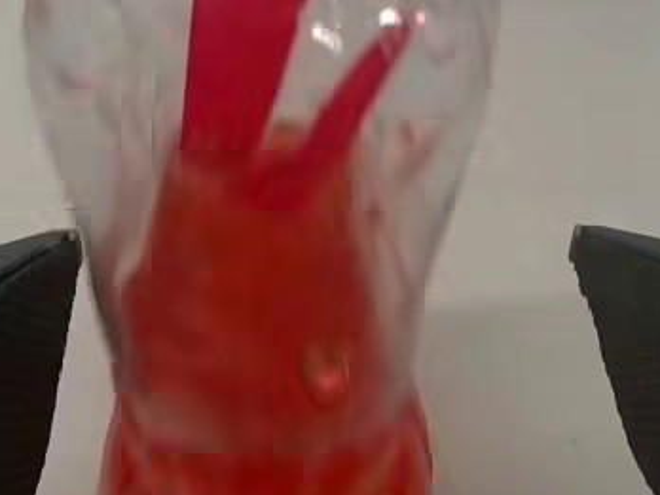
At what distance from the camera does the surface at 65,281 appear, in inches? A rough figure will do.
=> 4 in
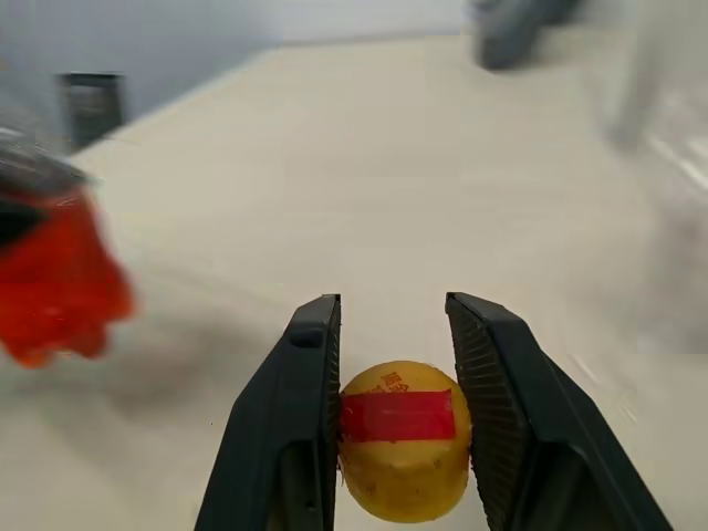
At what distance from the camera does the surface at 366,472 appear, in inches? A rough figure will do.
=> 3 in
